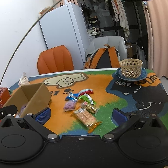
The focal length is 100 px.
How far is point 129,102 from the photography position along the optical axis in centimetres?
31.4

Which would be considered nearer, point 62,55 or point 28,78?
point 28,78

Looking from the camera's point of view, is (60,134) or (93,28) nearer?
(60,134)

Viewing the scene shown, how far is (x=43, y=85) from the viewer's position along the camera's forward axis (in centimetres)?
36.4

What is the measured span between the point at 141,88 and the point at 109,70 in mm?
240

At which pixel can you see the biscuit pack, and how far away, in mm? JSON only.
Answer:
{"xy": [86, 118], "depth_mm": 274}

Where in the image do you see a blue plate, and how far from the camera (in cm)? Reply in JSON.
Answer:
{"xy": [143, 76], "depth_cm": 37.6}

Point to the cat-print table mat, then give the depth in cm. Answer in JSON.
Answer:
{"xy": [104, 82], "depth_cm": 46.0}

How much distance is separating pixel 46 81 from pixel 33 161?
0.66 meters

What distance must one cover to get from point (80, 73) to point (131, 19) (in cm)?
307.0

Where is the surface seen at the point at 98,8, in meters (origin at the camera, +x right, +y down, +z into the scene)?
(0.516, -2.631, 2.580)

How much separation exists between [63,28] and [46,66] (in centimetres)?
54.6

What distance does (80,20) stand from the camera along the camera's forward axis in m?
1.15

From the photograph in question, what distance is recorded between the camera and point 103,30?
2849 millimetres

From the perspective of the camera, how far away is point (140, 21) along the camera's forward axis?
6.979ft

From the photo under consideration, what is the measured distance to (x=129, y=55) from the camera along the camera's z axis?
2530 millimetres

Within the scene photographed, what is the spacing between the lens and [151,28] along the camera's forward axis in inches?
40.37

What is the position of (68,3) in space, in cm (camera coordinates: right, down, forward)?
(-17.5, -99.0, 87.1)

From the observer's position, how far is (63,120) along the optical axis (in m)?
0.31
